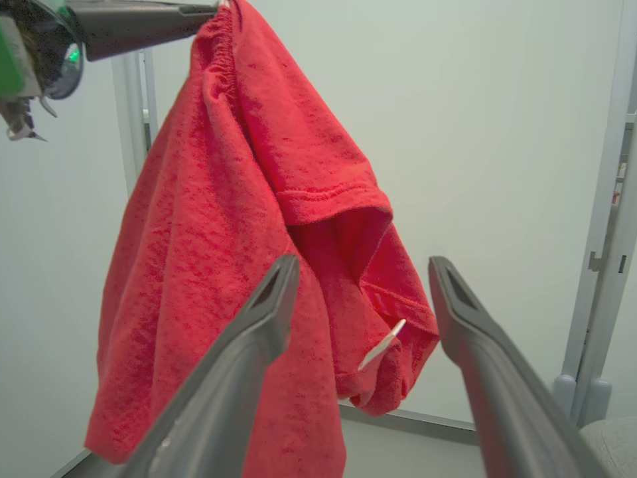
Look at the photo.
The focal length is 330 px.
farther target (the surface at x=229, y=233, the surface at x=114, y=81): surface at x=114, y=81
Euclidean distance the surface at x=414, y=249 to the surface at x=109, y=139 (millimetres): 658
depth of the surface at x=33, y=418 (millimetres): 600
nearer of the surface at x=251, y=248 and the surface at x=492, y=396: surface at x=492, y=396
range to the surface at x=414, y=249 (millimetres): 676
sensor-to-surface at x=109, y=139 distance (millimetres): 689
